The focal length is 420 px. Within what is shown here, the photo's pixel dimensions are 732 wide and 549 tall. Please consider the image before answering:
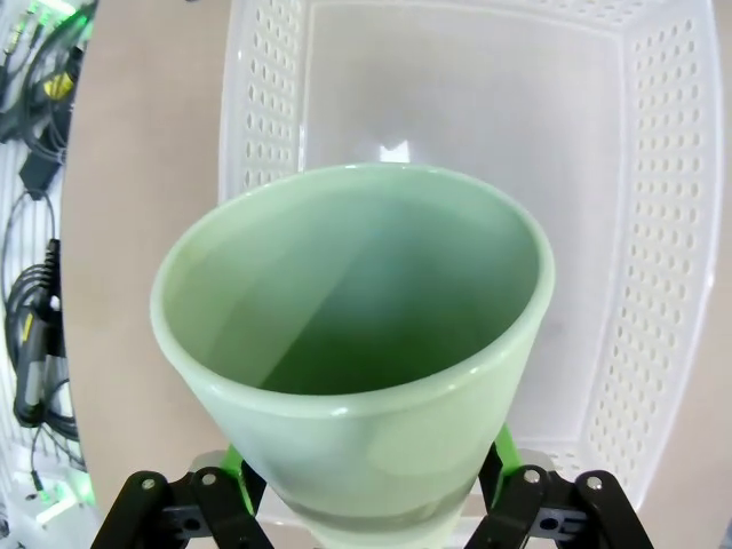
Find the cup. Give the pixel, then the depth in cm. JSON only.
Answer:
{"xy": [353, 332], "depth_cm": 14.1}

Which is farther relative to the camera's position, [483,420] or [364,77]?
[364,77]

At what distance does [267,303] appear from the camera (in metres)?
0.121

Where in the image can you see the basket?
[668,228]

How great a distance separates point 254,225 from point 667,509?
14.00 inches

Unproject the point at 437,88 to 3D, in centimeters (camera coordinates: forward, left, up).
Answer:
(22.6, -3.9, 11.8)

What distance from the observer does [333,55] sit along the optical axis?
229mm

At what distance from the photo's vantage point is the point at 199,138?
0.241m

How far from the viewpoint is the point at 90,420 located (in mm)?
271

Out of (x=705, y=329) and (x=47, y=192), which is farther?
(x=47, y=192)

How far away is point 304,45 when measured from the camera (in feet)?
0.745

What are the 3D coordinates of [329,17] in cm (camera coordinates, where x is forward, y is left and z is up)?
(22.6, 2.7, 17.2)

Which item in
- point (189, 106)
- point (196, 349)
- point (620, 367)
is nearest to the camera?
point (196, 349)

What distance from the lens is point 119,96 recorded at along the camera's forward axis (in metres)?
0.244

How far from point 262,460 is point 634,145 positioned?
0.852 feet

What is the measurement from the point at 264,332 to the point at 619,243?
215 millimetres

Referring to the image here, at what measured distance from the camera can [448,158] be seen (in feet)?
0.753

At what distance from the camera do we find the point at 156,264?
25.2cm

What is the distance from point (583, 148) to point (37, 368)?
595 millimetres
